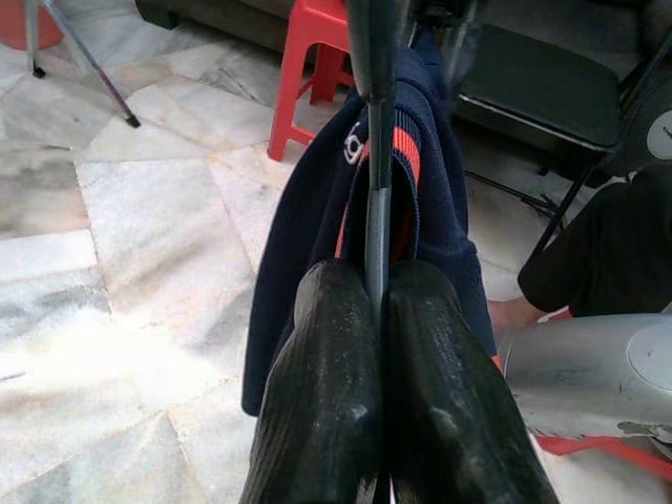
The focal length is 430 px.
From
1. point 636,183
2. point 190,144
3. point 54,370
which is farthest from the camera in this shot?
point 190,144

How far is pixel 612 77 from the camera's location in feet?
3.201

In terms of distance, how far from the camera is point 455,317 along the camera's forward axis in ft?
0.223

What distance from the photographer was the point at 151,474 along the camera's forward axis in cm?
75.6

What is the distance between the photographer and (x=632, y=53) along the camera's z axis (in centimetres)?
104.5

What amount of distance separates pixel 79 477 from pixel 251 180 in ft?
2.475

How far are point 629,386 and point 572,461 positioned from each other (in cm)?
77.0

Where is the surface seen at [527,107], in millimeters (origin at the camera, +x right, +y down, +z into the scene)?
(378, -295, 864)

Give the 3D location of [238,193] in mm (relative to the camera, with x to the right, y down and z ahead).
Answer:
(-274, -154, 1125)

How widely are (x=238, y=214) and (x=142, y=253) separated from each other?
0.247 m

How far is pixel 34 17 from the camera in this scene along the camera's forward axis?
108.3 cm

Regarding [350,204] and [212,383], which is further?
[212,383]

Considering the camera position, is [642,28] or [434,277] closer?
[434,277]

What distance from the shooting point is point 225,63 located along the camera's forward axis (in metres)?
1.419

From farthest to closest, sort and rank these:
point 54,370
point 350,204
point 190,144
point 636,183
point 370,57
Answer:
point 190,144
point 54,370
point 636,183
point 350,204
point 370,57

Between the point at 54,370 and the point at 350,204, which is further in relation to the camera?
the point at 54,370

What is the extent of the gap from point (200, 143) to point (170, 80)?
304mm

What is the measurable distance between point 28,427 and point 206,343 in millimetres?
334

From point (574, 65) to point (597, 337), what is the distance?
2.971 ft

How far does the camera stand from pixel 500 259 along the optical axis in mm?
1154

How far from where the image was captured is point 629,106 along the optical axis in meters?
1.000

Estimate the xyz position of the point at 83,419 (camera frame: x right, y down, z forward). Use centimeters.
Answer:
(-48.2, 31.2, 78.2)

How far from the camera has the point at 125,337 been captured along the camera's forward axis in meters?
0.875
